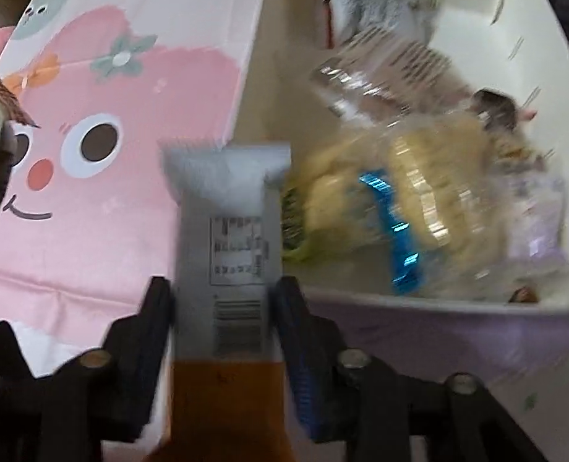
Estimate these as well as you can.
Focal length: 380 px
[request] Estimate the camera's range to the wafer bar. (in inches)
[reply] ~4.7 in.
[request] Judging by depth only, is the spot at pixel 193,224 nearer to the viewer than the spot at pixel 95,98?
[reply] Yes.
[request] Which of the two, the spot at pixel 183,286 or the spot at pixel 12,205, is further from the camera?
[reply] The spot at pixel 12,205.
